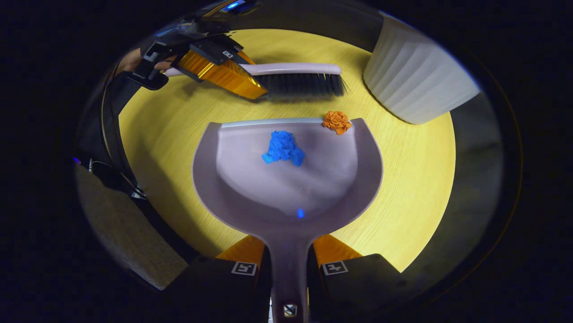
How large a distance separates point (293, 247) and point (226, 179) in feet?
0.425

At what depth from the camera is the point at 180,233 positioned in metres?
0.192

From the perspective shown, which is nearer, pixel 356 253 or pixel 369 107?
pixel 356 253

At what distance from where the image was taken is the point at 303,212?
6.53 inches

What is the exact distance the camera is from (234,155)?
0.191 m

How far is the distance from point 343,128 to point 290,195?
12.8 centimetres

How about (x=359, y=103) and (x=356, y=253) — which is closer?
(x=356, y=253)

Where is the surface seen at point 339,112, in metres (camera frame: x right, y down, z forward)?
(0.075, -0.087, 0.186)

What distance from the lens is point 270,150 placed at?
0.189 m

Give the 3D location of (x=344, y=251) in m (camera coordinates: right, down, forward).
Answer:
(0.044, 0.074, 0.084)

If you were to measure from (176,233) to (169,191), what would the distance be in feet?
0.321

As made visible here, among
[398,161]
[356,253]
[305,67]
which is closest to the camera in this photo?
[356,253]

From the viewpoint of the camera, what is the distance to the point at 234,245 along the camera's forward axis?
9.6cm

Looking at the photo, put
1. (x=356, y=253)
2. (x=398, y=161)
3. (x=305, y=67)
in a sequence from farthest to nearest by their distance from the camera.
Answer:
(x=398, y=161) > (x=305, y=67) > (x=356, y=253)

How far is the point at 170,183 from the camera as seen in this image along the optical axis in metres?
0.213

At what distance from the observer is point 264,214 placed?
16.1cm

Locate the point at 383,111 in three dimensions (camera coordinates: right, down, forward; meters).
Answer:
(0.198, -0.124, 0.228)

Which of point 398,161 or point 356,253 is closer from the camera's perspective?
point 356,253

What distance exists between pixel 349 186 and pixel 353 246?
126mm

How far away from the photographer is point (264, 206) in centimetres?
16.9

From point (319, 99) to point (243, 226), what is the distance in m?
0.254

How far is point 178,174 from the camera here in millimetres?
216

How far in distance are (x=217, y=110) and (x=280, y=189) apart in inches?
8.15
